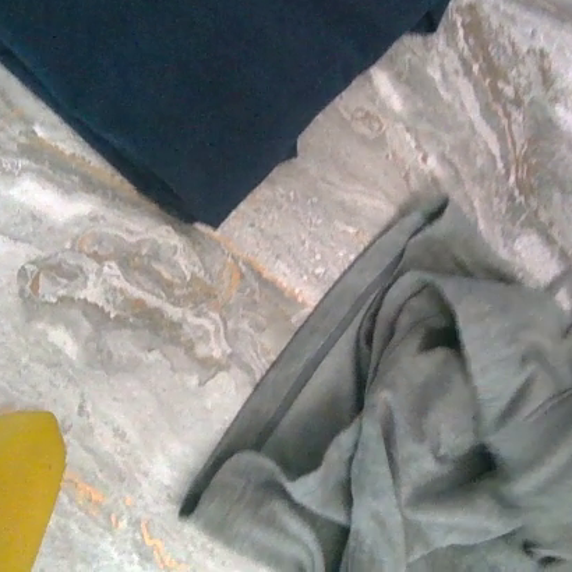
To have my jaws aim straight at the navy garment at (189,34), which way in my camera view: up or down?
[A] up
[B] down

[A] up

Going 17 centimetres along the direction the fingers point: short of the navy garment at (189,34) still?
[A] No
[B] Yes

[B] Yes

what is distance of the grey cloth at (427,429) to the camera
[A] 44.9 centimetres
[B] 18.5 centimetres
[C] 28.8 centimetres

[C] 28.8 centimetres

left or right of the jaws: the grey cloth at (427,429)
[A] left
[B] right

[B] right

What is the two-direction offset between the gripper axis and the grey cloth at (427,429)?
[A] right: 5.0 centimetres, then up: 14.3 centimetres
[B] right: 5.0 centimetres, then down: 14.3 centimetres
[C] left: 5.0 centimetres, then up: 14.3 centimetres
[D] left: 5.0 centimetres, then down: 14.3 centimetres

[B] right: 5.0 centimetres, then down: 14.3 centimetres

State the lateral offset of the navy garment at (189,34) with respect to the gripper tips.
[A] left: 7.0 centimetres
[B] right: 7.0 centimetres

[A] left: 7.0 centimetres

